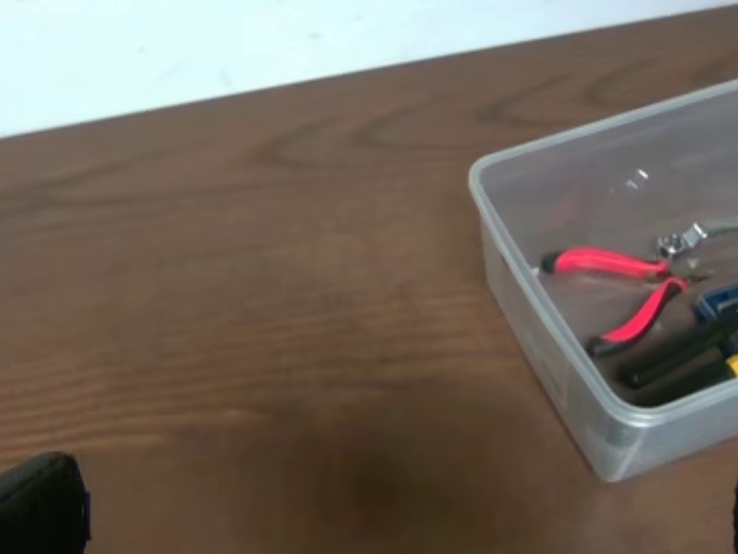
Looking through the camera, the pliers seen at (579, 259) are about 45 centimetres away.
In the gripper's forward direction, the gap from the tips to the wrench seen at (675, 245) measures 35 centimetres.
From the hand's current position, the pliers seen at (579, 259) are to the right.
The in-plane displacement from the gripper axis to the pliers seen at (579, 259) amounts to 11 centimetres to the right and 12 centimetres down.
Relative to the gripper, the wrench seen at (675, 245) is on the right.
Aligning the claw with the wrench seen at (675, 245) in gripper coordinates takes 18 centimetres to the right and 12 centimetres down.
